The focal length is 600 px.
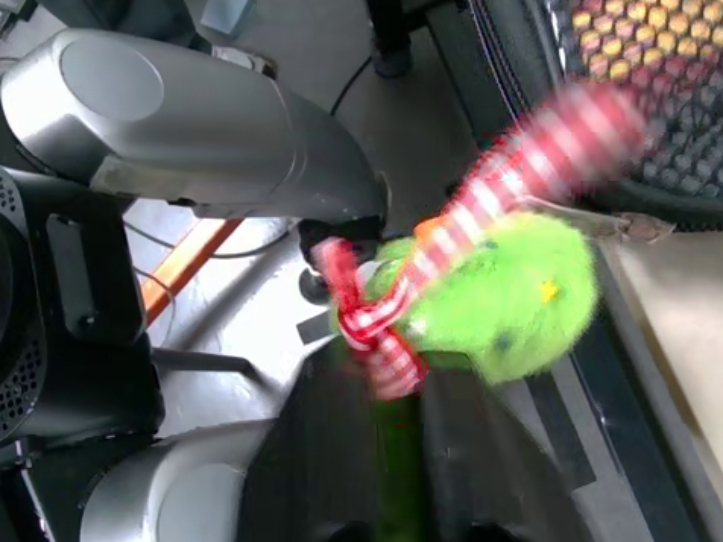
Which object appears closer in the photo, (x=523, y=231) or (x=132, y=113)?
(x=523, y=231)

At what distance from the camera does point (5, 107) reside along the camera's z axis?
0.958 feet

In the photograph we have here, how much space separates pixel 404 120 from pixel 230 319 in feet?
1.560

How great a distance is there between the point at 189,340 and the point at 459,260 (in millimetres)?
1090

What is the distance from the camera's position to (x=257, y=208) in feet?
1.475

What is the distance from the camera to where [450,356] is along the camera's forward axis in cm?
8.8

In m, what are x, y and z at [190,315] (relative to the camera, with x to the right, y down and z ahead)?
(-0.326, 0.084, 1.123)

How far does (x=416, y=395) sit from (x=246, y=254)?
1.065 metres

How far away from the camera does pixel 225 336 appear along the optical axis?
110.5 centimetres

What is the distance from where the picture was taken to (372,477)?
0.218 ft

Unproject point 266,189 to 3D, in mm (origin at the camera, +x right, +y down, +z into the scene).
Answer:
(-68, -59, 431)

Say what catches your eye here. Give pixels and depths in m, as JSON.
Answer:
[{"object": "green pull charm", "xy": [495, 295], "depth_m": 0.091}]

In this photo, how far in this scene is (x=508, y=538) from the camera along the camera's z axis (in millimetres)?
62

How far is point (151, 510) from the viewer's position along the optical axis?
24.0 cm

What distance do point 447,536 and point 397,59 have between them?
1044mm

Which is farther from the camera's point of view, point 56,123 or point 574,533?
point 56,123

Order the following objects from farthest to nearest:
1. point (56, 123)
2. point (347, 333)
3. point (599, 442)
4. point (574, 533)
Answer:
point (599, 442)
point (56, 123)
point (347, 333)
point (574, 533)

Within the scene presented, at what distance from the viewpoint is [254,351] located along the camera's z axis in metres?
1.090
